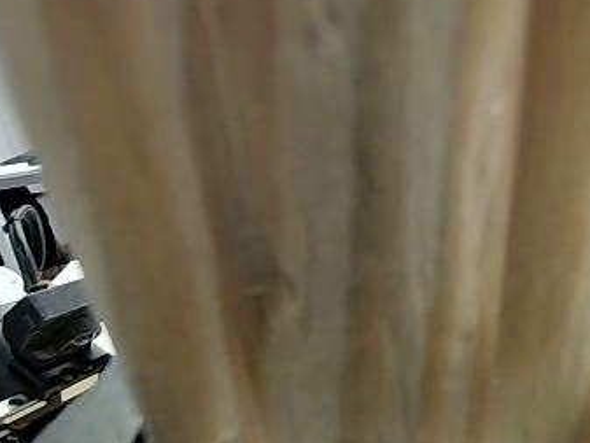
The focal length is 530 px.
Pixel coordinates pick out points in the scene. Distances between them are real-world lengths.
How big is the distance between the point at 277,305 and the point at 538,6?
34 millimetres

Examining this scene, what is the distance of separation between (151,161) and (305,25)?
1.7 cm

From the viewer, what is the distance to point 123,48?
0.04m

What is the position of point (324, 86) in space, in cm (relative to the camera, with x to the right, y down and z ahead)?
(0.2, -1.1, 4.3)

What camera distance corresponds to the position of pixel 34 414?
0.894 ft

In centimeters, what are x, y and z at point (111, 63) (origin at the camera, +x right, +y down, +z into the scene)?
(-1.4, -1.2, 4.5)

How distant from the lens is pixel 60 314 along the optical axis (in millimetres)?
283

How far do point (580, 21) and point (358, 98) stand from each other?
0.02 m

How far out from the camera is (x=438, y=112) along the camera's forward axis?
42 millimetres

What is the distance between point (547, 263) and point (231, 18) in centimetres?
3.4

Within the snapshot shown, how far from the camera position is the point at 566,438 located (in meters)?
0.05

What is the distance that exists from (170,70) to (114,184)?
0.01 m

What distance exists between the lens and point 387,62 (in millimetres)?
42

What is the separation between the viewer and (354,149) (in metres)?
0.04

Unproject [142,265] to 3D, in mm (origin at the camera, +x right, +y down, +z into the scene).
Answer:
(-14, 4, 51)

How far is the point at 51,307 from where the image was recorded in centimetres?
28.5

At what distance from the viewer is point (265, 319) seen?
5.2cm

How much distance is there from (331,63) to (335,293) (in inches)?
0.80
